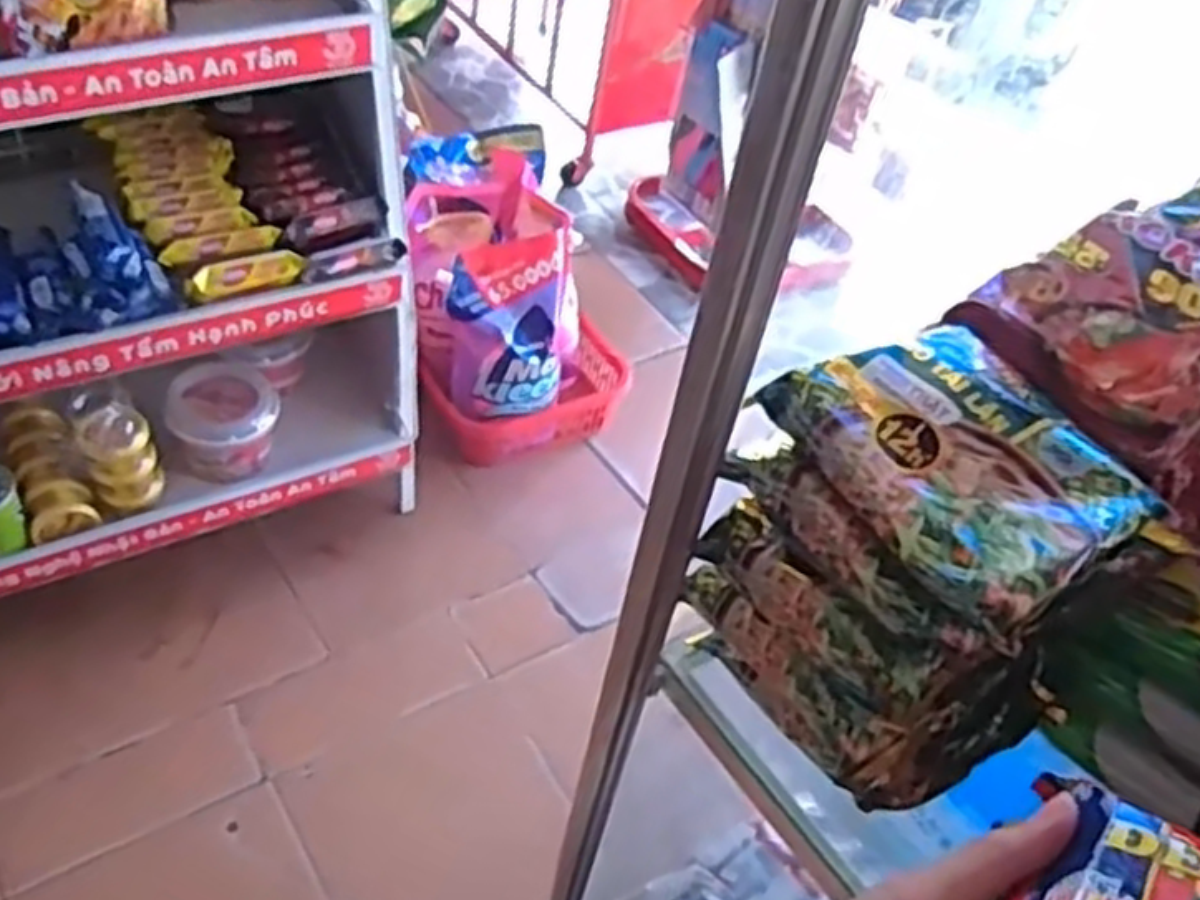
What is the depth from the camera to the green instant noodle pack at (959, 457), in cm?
49.3
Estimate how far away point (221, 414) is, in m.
1.392
